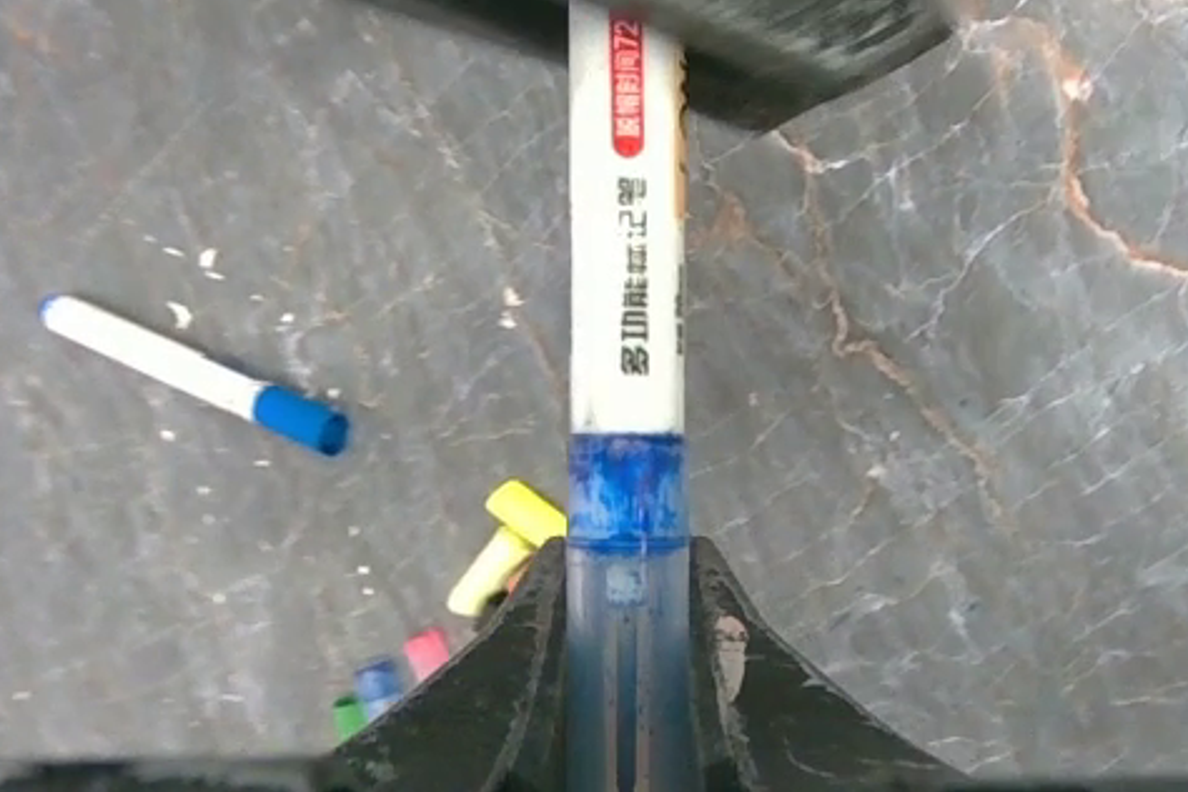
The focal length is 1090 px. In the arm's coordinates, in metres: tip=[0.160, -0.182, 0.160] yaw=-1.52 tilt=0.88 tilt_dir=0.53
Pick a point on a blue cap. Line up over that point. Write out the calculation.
Blue cap: pixel (299, 419)
Going straight down, the gripper lands at: (921, 431)
Gap right in the image ≈ -0.200 m
Gap up in the image ≈ -0.005 m
Image right, in the arm's axes = (cos(yaw), sin(yaw)) = (cos(-1.52), sin(-1.52)) = (0.051, -0.999)
Image up, in the arm's axes = (-sin(yaw), cos(yaw)) = (0.999, 0.051)
Move = gap right × image right + gap up × image up = -0.200 × (0.051, -0.999) + (-0.005) × (0.999, 0.051) = (-0.015, 0.200) m
Goal = tip + move = (0.160, -0.182) + (-0.015, 0.200) = (0.145, 0.018) m
Distance to move = √((-0.015)² + 0.200²) = 0.201 m
Lined up to begin with (within 0.02 m)? 0.201 ≥ 0.02, so no
